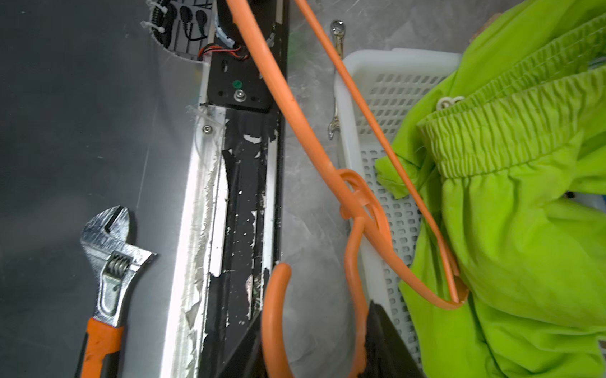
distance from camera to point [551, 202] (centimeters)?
Its depth is about 17.4cm.

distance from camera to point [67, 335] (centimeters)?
Its depth is about 19.9cm.

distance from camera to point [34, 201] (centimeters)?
Its depth is about 21.6cm.

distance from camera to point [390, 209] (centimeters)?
Its depth is about 28.4cm.

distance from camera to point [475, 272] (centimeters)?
Its depth is about 20.6cm.

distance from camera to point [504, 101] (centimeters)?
Its depth is about 17.1cm.

